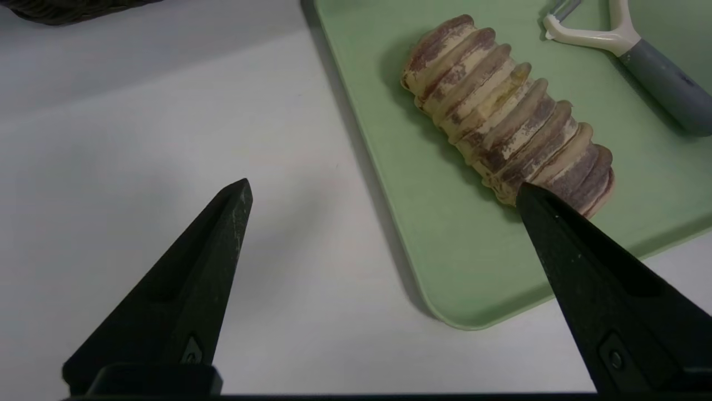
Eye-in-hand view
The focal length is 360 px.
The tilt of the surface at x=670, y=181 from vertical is 90°.
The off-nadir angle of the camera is 8°.
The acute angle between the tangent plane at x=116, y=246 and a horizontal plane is 0°.
